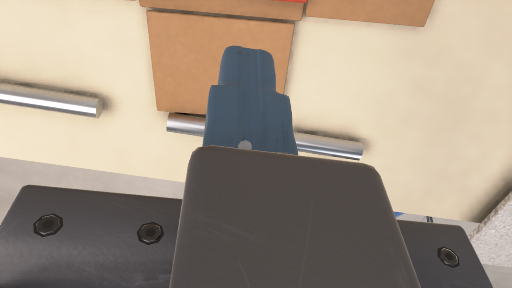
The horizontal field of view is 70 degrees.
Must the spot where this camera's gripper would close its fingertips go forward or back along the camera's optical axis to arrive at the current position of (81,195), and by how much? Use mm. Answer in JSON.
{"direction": "back", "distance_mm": 85}

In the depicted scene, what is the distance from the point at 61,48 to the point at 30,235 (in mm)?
273

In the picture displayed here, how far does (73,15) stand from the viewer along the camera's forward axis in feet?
0.90

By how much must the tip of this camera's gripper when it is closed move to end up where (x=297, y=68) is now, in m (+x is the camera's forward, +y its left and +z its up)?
(0.146, -0.039, 0.033)

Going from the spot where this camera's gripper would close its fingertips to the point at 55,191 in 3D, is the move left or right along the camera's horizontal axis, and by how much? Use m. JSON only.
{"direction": "left", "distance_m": 0.033}

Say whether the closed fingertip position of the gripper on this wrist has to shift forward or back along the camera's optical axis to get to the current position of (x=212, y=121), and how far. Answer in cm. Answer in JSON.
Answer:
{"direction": "back", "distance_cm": 4.7}

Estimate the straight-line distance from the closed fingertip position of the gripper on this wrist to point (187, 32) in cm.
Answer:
14.0

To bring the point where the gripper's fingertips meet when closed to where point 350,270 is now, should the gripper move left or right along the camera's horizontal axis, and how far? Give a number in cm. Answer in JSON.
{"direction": "right", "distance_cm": 1.7}

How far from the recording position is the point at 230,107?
114mm

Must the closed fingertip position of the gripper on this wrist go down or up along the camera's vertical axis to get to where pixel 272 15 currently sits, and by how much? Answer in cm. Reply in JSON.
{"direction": "up", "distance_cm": 6.6}

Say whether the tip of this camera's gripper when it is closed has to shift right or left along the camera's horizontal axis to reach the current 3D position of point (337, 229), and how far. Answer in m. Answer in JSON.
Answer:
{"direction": "right", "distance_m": 0.016}

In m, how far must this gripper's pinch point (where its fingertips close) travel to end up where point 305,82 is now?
0.16

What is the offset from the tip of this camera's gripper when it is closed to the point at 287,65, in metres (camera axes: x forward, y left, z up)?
(0.137, -0.030, 0.034)

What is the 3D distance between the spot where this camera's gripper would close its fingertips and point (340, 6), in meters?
0.14

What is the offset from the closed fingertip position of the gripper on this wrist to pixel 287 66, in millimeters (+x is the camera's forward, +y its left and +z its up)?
(138, -31, 34)

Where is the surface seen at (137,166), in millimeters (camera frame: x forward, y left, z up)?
(377, 122, -23)

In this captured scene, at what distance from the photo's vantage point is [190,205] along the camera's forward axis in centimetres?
4.8

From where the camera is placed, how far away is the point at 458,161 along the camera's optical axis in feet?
1.20

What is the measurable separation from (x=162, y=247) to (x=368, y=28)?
10.18 inches

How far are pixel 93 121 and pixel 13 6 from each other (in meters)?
0.11
